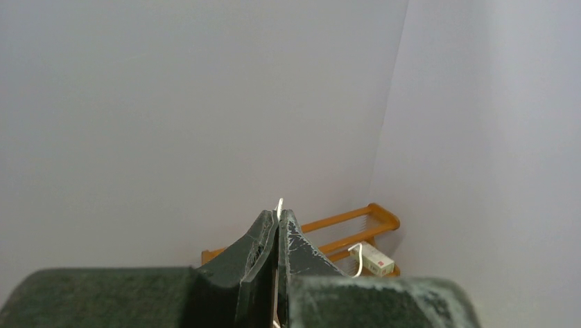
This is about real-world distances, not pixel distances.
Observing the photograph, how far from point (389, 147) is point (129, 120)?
64.2 cm

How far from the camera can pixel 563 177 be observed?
0.528m

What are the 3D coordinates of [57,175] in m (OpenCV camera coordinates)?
(-0.352, 0.017, 0.451)

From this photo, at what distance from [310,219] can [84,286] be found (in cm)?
78.5

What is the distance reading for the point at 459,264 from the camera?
0.708 metres

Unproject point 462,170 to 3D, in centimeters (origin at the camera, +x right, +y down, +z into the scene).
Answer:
(39.5, 1.5, 67.6)

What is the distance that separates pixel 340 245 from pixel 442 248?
275 millimetres

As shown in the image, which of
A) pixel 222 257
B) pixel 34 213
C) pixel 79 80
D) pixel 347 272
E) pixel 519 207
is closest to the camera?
pixel 222 257

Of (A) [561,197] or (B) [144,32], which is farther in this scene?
(A) [561,197]

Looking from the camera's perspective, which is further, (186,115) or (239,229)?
(239,229)

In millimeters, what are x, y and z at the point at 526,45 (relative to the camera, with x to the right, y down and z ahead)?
(442, -222, 547)

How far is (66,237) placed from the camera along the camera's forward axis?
0.491m

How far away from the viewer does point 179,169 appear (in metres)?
0.551

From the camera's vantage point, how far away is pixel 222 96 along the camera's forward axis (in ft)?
1.782

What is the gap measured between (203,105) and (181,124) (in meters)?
0.051

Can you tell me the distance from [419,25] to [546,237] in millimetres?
534

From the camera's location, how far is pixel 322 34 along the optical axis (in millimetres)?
609

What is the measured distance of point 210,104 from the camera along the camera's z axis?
537 mm

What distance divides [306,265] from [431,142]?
0.738 m

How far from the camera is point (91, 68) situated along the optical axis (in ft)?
1.396

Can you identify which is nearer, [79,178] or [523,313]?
[79,178]

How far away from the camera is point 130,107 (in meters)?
0.470

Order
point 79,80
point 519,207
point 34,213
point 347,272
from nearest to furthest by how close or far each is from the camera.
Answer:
point 79,80 → point 34,213 → point 519,207 → point 347,272
